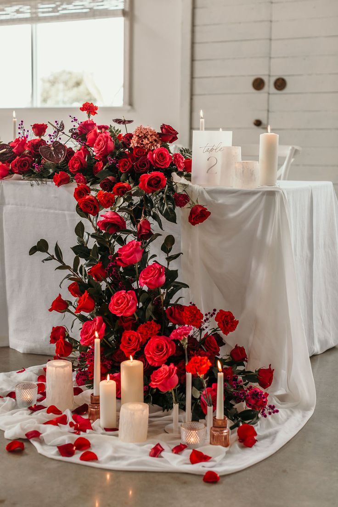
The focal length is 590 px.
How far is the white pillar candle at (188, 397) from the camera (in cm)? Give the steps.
Endpoints: (189, 372), (188, 422)
Physical size ≈ 13.4 cm
Size in pixels = sqrt((189 - 188)^2 + (422 - 372)^2) = 50 px
Depth = focal length * physical size / size in pixels = 590 * 13.4 / 50 = 158.1 cm
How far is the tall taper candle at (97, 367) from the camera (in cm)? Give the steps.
Endpoints: (97, 333), (96, 396)
Physical size ≈ 17.4 cm
Size in pixels = sqrt((97 - 96)^2 + (396 - 333)^2) = 63 px
Depth = focal length * physical size / size in pixels = 590 * 17.4 / 63 = 163.0 cm
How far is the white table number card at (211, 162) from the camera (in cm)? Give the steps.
Endpoints: (211, 130), (211, 187)
Physical size ≈ 18.2 cm
Size in pixels = 187 - 130 = 57 px
Depth = focal length * physical size / size in pixels = 590 * 18.2 / 57 = 188.4 cm
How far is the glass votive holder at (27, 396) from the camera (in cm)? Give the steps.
Endpoints: (26, 382), (26, 408)
Physical size ≈ 8.0 cm
Size in pixels = 408 - 382 = 26 px
Depth = focal length * physical size / size in pixels = 590 * 8.0 / 26 = 181.5 cm
